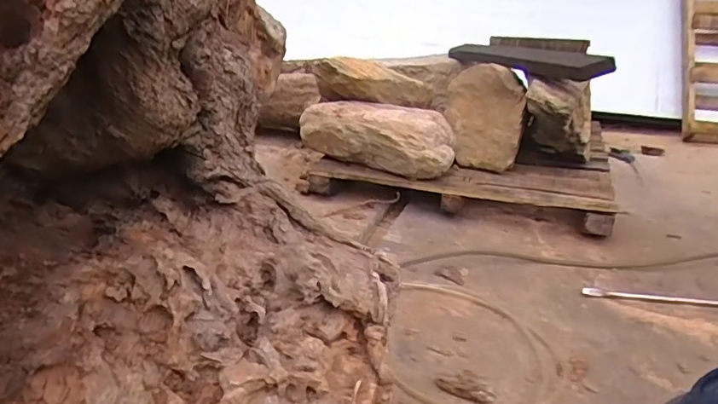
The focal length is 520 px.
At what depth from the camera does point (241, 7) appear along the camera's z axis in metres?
0.649

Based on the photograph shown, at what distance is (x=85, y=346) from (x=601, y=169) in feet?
5.598

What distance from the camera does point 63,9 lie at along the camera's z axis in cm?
23.8

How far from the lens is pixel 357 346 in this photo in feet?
2.005

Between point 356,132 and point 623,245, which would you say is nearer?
point 623,245

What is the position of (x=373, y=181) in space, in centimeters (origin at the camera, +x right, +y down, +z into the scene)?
(4.4, -6.3, 162.9)

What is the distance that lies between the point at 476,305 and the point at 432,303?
97 mm

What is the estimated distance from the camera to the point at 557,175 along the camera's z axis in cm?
167.0

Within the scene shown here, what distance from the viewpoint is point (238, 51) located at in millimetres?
581

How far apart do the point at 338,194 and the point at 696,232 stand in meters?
1.076

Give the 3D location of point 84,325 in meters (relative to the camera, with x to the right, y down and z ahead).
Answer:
(-0.224, 0.101, 0.424)

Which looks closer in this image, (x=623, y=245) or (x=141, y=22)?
(x=141, y=22)

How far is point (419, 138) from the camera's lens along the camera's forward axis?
60.49 inches

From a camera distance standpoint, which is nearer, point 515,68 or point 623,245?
point 623,245

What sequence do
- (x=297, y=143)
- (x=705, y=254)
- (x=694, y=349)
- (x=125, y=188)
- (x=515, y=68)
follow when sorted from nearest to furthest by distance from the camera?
(x=125, y=188) → (x=694, y=349) → (x=705, y=254) → (x=515, y=68) → (x=297, y=143)

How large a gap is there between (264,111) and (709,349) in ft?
5.851

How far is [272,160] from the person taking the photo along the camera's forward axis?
2135 millimetres

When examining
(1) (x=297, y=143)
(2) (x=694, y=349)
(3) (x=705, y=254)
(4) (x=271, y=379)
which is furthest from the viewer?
(1) (x=297, y=143)

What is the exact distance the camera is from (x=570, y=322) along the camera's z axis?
1118 millimetres

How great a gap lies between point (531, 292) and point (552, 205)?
39.0 cm

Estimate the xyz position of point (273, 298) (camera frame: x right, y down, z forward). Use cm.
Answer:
(-10.0, 11.3, 60.6)

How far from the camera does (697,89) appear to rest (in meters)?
2.438

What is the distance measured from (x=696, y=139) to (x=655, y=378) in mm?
1853
